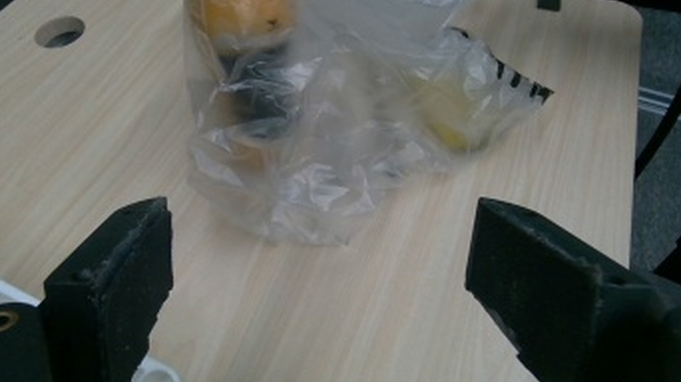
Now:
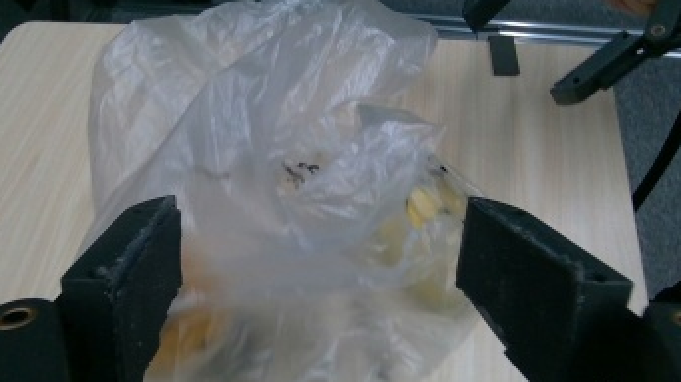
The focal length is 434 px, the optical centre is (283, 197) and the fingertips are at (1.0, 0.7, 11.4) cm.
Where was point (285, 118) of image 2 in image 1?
out of view
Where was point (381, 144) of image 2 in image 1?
out of view
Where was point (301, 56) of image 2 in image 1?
out of view
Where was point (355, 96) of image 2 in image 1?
out of view
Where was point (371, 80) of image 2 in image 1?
out of view
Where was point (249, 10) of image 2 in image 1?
out of view
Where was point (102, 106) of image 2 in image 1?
out of view
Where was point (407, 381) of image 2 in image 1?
[412, 183]
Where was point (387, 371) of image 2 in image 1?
[394, 171]
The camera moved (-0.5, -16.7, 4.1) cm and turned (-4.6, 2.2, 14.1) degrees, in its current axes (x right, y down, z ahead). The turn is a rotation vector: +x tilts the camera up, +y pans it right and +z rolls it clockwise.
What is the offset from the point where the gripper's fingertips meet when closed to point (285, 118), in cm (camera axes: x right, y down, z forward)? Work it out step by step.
Match in image 1: out of view, so can't triangulate
Depth ≈ 20.1 cm
Right of the camera = (x - centre x) · depth / focal length = (285 - 283) · 20.1 / 434 = 0.1 cm
Down from the camera = (y - centre y) · depth / focal length = (118 - 197) · 20.1 / 434 = -3.7 cm
Offset = (right, down, depth) - fingertips = (0.1, -3.7, 20.1) - (1.0, 0.7, 11.4) = (-0.9, -4.4, 8.7) cm
Between the fingers? no
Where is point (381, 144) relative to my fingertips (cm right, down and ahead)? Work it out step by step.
Match in image 1: out of view, so can't triangulate
Depth ≈ 23.6 cm
Right of the camera = (x - centre x) · depth / focal length = (381 - 283) · 23.6 / 434 = 5.3 cm
Down from the camera = (y - centre y) · depth / focal length = (144 - 197) · 23.6 / 434 = -2.9 cm
Offset = (right, down, depth) - fingertips = (5.3, -2.9, 23.6) - (1.0, 0.7, 11.4) = (4.3, -3.6, 12.2) cm
Between the fingers? no
